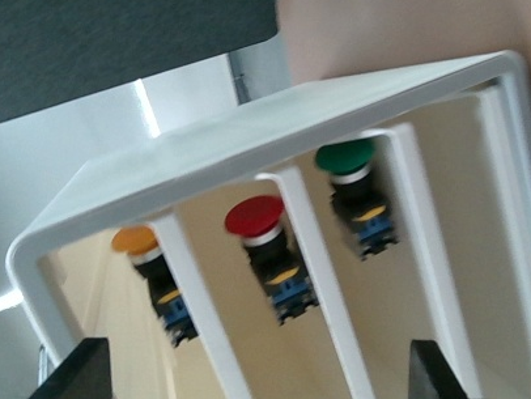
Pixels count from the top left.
Up/down to aim the jaws at the orange-capped button (camera frame) ... Up.
the green-capped pushbutton near (x=345, y=157) distance (gripper tips) ... 17.0 cm.
the orange-capped button axial distance ahead of gripper ... 13.4 cm.
left or right from the gripper to the red-capped pushbutton near (x=256, y=221) ... Left.
left/right shift for the orange-capped button ... Left by 8.1 cm.
gripper line to the red-capped pushbutton near (x=256, y=221), vertical (wrist cam) ... Up by 2.2 cm.
